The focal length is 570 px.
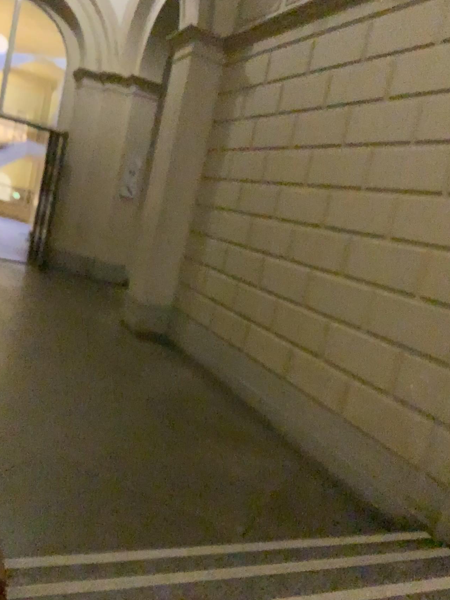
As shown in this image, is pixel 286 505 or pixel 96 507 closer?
pixel 96 507

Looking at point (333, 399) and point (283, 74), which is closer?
point (333, 399)

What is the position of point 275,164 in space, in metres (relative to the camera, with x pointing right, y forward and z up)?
(0.40, 4.51, 1.08)

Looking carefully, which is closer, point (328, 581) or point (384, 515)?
point (328, 581)

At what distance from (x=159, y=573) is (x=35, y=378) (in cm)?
249

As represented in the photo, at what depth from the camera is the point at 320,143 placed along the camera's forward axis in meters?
4.00

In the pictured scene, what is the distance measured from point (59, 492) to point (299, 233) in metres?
2.40

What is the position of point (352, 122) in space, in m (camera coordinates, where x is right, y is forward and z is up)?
(0.84, 3.72, 1.17)

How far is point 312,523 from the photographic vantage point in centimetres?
281

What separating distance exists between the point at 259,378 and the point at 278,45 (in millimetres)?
2747

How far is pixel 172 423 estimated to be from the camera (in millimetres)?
3767

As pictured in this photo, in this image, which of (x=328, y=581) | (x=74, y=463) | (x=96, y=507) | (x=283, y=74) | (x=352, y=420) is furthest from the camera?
(x=283, y=74)

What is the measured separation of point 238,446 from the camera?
362 centimetres

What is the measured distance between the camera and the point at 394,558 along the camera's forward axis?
2.13 metres

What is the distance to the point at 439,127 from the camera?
3.04 m

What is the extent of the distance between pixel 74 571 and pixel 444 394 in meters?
1.88

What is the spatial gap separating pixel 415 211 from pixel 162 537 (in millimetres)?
2109

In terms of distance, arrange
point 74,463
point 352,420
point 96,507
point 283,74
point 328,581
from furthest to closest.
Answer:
point 283,74 > point 352,420 > point 74,463 > point 96,507 > point 328,581

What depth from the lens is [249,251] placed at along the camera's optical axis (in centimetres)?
471

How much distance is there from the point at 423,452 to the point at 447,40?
2.19 metres

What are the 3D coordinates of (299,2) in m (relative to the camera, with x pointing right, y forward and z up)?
(0.59, 4.47, 2.35)

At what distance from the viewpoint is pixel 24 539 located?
216cm

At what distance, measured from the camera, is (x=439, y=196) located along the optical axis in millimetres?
2991
